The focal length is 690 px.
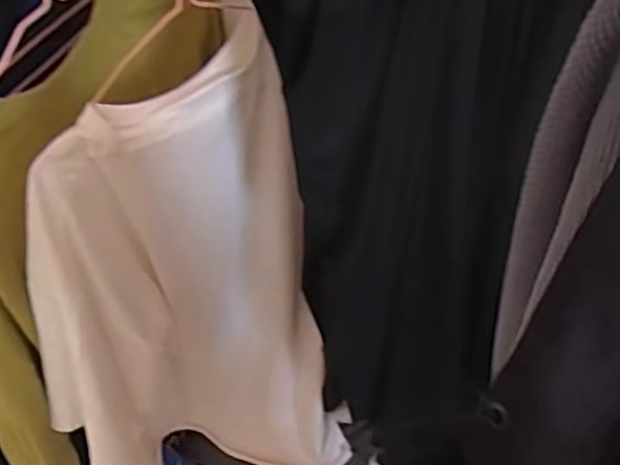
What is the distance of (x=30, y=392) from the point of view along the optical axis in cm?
83.3

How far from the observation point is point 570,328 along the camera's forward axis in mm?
203

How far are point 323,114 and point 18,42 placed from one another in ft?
1.031

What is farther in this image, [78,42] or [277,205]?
[277,205]

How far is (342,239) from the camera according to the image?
2.360 ft

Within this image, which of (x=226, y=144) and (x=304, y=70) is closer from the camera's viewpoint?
(x=304, y=70)

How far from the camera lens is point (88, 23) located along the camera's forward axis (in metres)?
0.716

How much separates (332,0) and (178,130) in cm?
22.1

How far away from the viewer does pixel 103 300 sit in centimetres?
73.0

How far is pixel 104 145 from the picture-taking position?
0.647 m

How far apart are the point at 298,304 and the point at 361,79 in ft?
1.387

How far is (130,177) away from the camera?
2.259 feet

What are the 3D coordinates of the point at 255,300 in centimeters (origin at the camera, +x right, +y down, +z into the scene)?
(-7.5, 9.3, 94.1)

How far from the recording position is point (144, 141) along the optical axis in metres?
0.679

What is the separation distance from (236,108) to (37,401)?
1.475 ft

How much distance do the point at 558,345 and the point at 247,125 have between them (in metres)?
0.596

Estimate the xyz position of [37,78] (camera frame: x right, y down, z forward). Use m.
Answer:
(-0.282, -0.160, 0.697)

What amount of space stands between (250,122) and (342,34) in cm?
21.2

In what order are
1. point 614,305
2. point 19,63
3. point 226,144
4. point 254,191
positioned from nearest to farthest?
point 614,305 → point 19,63 → point 226,144 → point 254,191

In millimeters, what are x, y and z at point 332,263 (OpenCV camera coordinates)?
(23, 34, 755)

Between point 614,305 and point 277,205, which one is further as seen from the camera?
point 277,205

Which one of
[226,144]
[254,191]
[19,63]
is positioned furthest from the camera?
[254,191]

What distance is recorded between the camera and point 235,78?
0.708m
